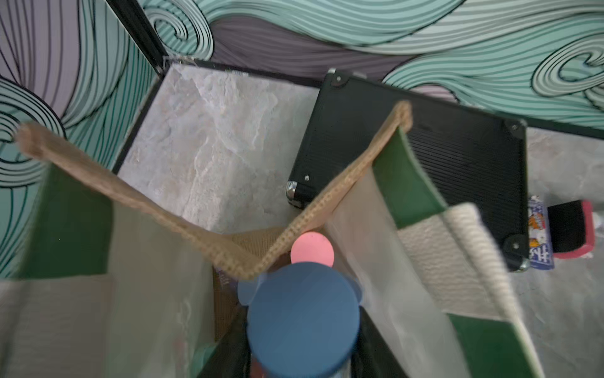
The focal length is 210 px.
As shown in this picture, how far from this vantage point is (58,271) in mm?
76

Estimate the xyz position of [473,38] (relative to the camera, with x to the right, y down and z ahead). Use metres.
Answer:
(0.259, -0.214, 0.312)

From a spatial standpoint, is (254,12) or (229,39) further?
(229,39)

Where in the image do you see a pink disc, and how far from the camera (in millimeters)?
[312,249], 209 millimeters

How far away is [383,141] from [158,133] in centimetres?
39.1

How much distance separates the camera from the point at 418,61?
0.36 m

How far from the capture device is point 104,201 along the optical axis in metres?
0.10

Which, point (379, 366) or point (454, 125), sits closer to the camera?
point (379, 366)

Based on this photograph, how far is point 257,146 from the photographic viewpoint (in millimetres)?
356

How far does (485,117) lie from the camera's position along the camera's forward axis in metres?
0.30

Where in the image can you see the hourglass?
(304, 319)

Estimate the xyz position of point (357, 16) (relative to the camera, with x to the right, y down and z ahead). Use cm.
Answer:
(8.9, -24.8, 31.7)

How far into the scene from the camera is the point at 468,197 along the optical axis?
26.7 centimetres

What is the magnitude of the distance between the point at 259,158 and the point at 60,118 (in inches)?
11.30

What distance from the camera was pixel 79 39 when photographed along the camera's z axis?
1.022ft

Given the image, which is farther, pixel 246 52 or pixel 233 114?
pixel 246 52

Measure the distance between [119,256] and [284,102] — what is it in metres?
0.34

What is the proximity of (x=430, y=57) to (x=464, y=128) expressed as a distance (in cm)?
13.3

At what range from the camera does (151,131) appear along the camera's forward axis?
0.36 metres

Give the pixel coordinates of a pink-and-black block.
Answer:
(571, 228)
